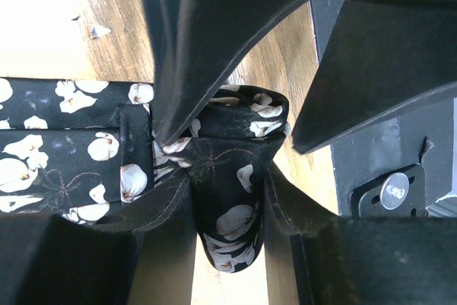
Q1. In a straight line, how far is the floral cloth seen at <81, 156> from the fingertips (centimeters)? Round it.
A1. roughly 7cm

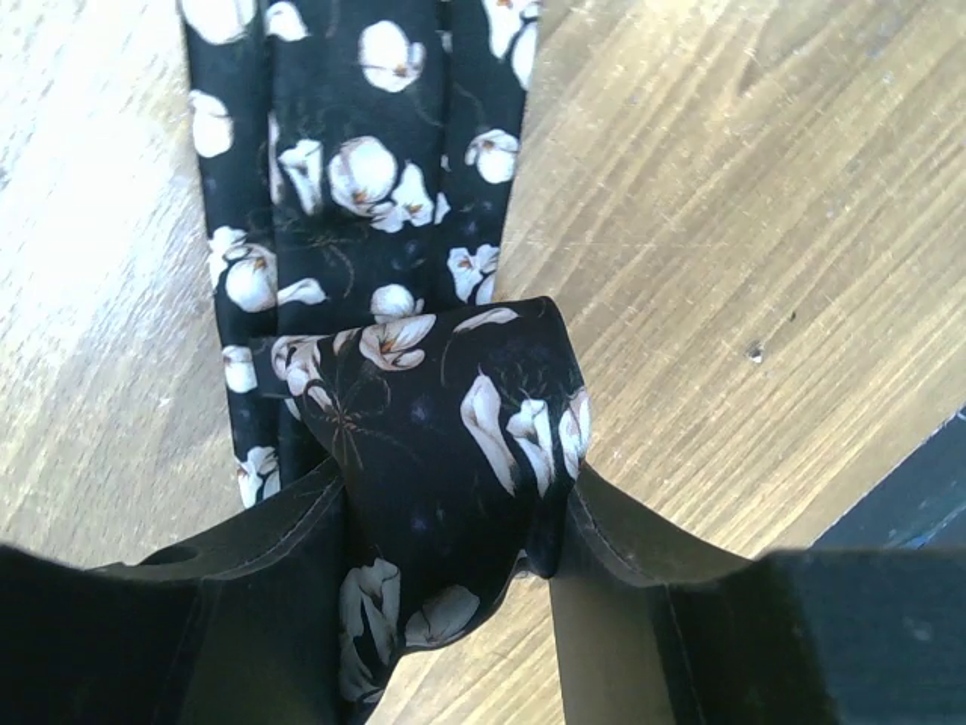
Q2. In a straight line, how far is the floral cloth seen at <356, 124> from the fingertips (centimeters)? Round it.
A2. roughly 8cm

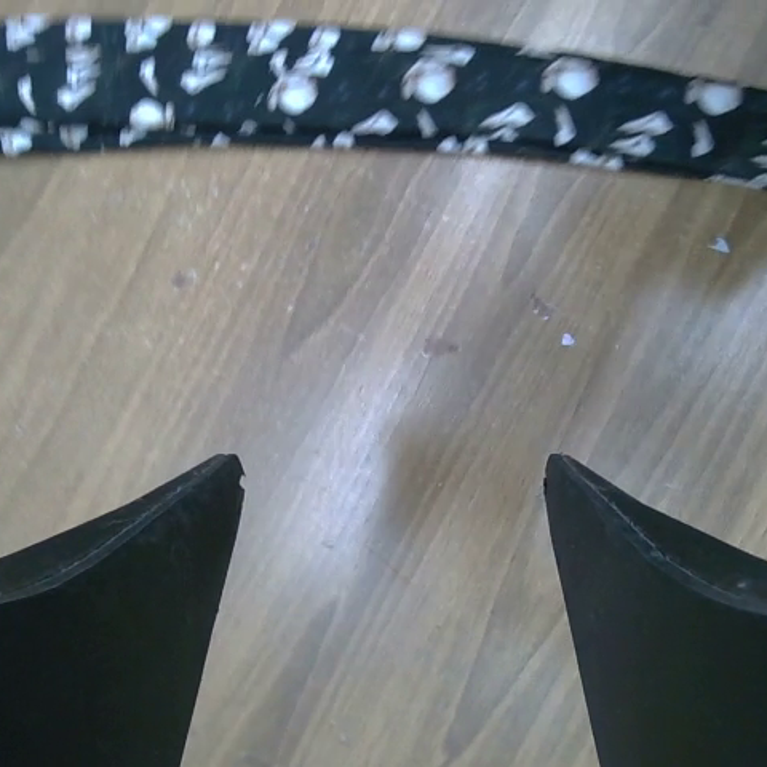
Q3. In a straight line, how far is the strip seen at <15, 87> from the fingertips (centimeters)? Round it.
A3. roughly 26cm

